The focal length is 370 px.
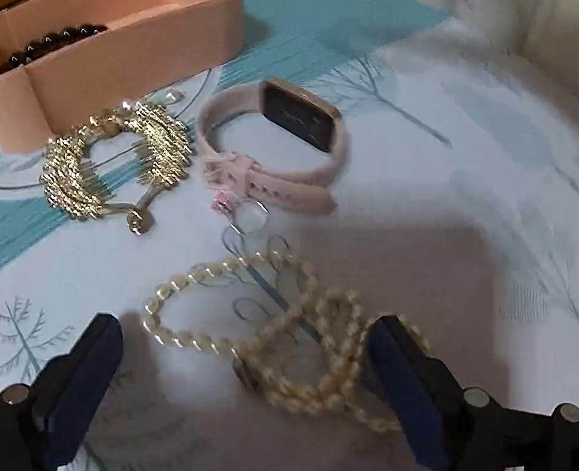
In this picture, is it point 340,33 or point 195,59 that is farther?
point 340,33

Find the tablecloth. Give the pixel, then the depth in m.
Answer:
(453,188), 0.168 m

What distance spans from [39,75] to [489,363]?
229 mm

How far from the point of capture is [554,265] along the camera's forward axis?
0.490ft

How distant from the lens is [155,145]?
16.0 cm

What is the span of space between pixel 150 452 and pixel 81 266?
2.95 inches

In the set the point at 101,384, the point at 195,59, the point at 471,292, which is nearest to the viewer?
the point at 101,384

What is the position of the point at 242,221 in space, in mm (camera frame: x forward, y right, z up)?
(145, -19, 5)

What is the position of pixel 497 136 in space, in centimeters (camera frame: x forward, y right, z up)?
(19.8, 13.1, 5.9)

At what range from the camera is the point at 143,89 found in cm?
18.2

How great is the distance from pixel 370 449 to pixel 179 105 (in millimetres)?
181

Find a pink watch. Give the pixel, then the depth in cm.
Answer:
[273,141], 17.2 cm

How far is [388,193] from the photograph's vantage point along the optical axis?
161mm

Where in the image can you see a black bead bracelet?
(50,42)

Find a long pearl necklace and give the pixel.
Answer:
[277,345]

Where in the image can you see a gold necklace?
[117, 162]

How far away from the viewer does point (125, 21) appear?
0.241 metres

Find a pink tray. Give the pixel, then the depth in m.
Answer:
(123, 57), 0.158 m

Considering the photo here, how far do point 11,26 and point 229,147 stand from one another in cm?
20.6

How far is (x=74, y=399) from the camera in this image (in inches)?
2.70

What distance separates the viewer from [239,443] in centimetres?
10.1

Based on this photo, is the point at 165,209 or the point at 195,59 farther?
the point at 195,59

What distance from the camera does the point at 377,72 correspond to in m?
0.219
